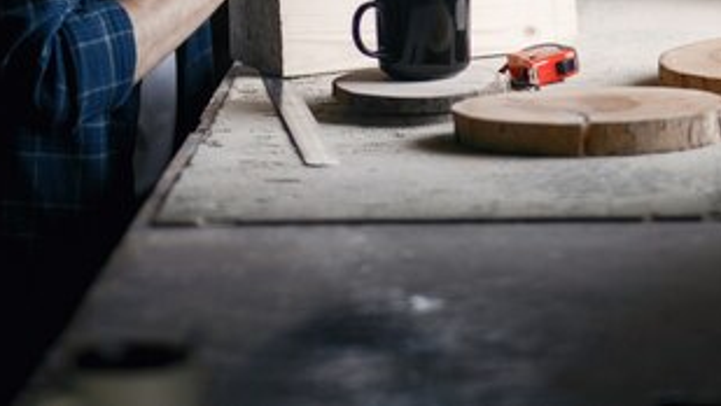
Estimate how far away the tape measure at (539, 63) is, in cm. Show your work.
Edge pixels: (500, 73), (577, 54)
Actual size ~ 6.2 cm
Apparent size = sqrt((577 - 500)**2 + (73 - 54)**2) = 79 px
Focal length ~ 3200 px
Distance from the camera = focal length * actual size / apparent size = 3200 * 6.2 / 79 = 251.1 cm
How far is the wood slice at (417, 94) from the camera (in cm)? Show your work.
Edge pixels: (334, 97), (505, 83)
Actual size ~ 13.1 cm
Apparent size = sqrt((505 - 334)**2 + (97 - 83)**2) = 172 px
Distance from the camera = focal length * actual size / apparent size = 3200 * 13.1 / 172 = 243.7 cm
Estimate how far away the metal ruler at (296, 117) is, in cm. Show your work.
Edge pixels: (274, 78), (323, 167)
Actual size ~ 7.6 cm
Apparent size = sqrt((323 - 274)**2 + (167 - 78)**2) = 102 px
Distance from the camera = focal length * actual size / apparent size = 3200 * 7.6 / 102 = 238.4 cm
